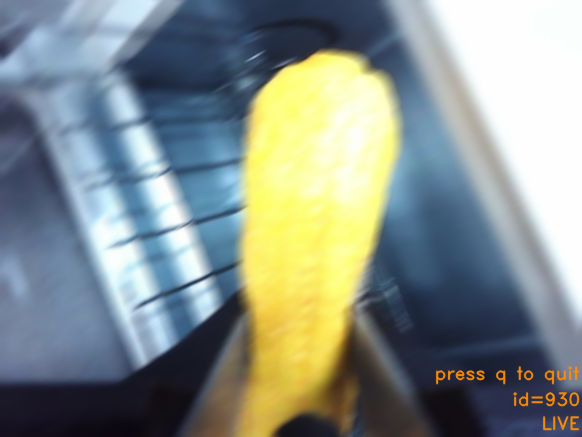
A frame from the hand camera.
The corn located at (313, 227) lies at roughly 10.2 centimeters from the camera.
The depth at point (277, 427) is 11.3 centimeters.
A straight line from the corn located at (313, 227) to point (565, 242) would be 7.7 centimeters long.
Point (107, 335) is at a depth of 22.4 centimeters.
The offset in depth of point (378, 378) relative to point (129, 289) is -12.9 centimeters.
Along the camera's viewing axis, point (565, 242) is 12.5 centimeters out.
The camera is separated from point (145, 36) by 20.8 centimeters.
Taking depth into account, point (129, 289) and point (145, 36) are 12.3 centimeters apart.
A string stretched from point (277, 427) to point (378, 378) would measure 3.2 centimeters.
